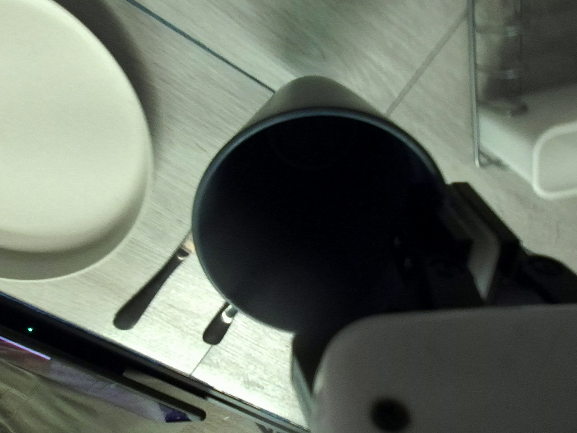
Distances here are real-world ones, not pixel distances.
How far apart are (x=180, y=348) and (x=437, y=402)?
1.352ft

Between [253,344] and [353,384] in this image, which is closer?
[353,384]

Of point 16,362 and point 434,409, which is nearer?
point 434,409

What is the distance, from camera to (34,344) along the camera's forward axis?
42.1 cm

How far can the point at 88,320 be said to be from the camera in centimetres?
42.6

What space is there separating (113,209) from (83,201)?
0.027m

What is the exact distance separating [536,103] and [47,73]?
1.156 ft

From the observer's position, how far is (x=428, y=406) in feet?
0.230

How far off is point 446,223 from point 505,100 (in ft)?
0.801

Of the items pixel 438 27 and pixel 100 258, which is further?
pixel 100 258

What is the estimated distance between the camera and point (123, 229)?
36.7cm

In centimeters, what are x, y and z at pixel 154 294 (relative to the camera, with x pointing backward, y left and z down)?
(-41.1, 12.9, 7.4)

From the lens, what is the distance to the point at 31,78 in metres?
0.319

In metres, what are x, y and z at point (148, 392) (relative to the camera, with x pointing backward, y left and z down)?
(-0.451, 0.148, 0.186)

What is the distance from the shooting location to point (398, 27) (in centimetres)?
31.3

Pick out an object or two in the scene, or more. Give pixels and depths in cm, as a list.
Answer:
- white divided holder (511, 132): 28.8 cm

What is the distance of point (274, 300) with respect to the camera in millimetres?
160

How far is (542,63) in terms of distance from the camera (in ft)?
1.073
